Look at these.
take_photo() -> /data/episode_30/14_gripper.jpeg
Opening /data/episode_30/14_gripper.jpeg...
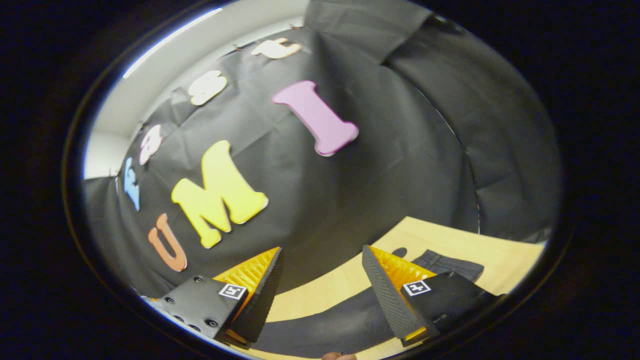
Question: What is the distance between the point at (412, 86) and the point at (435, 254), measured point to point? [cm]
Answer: 73.1 cm

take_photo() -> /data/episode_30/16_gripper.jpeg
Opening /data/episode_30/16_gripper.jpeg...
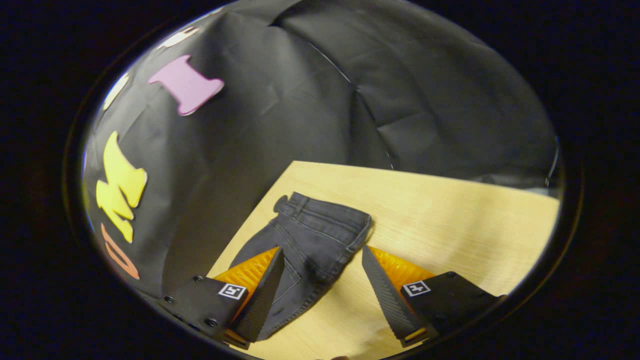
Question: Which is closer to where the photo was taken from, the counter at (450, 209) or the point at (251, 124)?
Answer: The counter at (450, 209)

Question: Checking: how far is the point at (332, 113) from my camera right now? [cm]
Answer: 54.4 cm

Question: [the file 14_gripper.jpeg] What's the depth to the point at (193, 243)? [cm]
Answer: 43.3 cm

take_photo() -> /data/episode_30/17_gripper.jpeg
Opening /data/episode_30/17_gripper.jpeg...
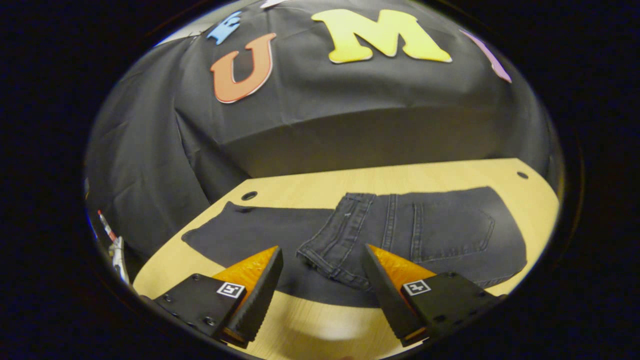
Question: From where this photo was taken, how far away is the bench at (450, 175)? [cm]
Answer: 30.5 cm

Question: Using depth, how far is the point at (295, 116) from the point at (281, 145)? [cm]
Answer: 11.8 cm

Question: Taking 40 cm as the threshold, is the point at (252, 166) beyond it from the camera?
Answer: Yes

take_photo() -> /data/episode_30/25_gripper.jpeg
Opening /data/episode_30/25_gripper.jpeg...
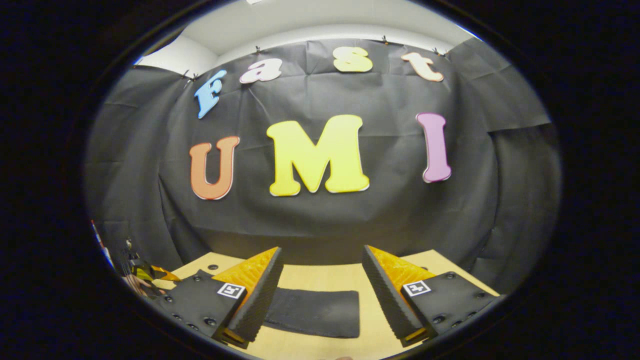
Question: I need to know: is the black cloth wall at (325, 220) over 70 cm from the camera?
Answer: No

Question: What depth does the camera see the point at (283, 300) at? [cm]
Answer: 35.1 cm

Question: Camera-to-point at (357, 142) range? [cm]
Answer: 54.1 cm

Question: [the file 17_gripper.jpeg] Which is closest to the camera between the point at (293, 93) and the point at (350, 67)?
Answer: The point at (350, 67)

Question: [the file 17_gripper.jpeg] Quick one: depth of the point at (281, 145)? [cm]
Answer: 48.7 cm

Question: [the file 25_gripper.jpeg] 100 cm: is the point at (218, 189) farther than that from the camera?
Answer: No

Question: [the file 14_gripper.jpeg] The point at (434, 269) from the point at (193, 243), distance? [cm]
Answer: 76.4 cm

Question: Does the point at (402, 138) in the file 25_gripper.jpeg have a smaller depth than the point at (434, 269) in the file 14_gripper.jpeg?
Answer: No

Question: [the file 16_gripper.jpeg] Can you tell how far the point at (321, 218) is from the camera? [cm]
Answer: 22.3 cm

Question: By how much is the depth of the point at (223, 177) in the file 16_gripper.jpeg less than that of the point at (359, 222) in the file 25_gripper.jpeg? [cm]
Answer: 11.6 cm

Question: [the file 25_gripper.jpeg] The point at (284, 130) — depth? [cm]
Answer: 57.9 cm

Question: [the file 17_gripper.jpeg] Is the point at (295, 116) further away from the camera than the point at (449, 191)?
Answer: Yes

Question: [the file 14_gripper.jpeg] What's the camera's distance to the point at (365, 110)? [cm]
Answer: 49.6 cm

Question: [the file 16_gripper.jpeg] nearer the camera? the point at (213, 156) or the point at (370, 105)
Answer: The point at (213, 156)

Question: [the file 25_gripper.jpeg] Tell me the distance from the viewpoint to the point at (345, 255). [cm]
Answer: 56.7 cm

